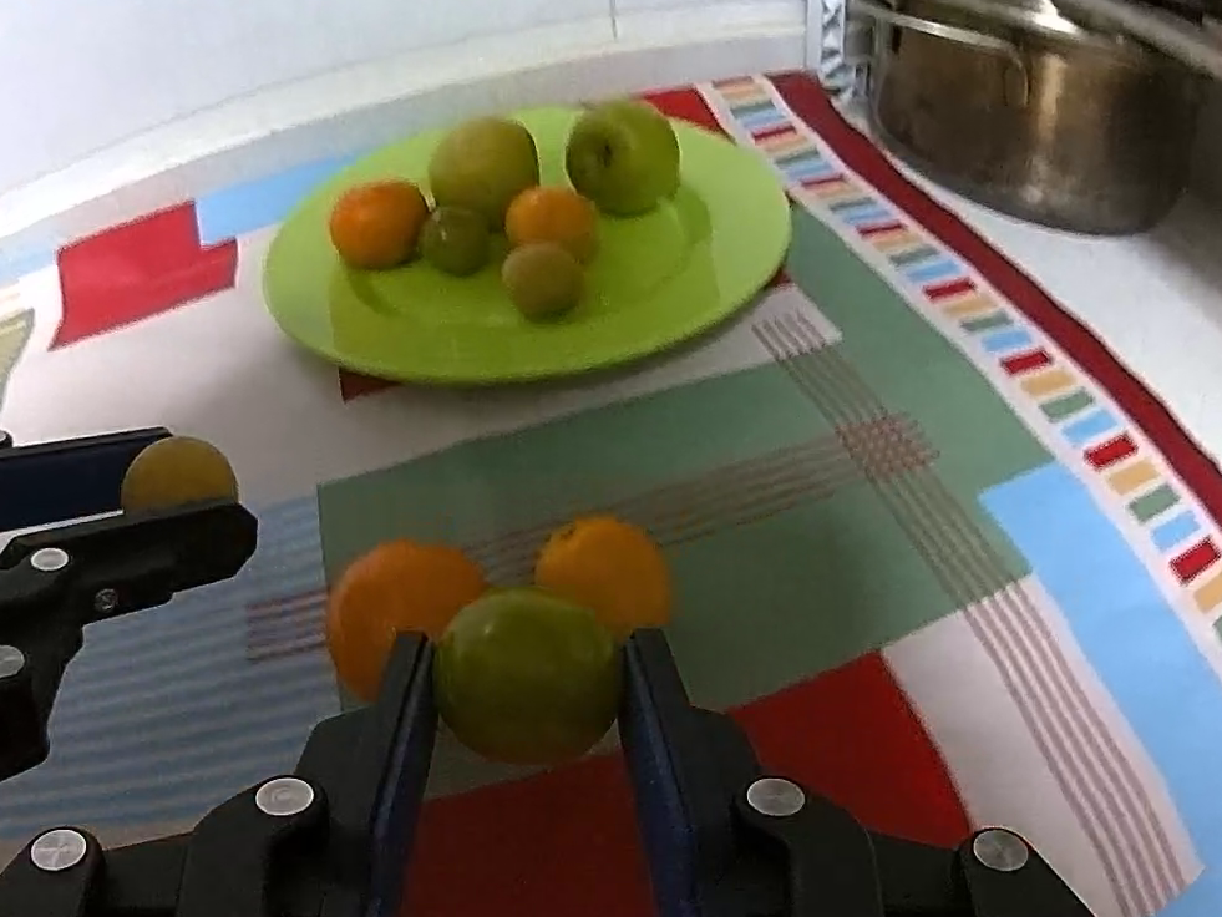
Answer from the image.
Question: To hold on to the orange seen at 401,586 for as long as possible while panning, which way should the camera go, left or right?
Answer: Left

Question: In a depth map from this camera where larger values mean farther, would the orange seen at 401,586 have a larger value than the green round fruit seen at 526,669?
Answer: Yes

